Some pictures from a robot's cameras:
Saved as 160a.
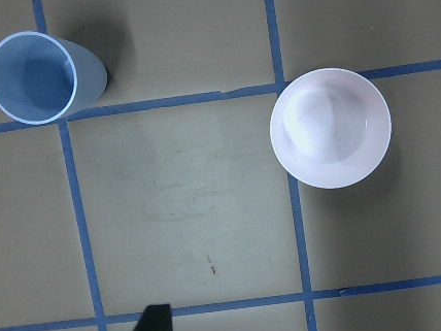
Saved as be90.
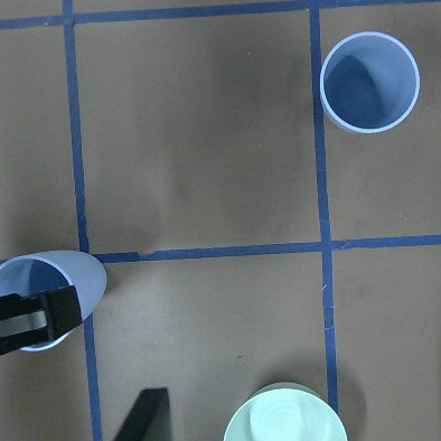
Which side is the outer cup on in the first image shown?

Left

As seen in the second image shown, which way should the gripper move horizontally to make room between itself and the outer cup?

Left

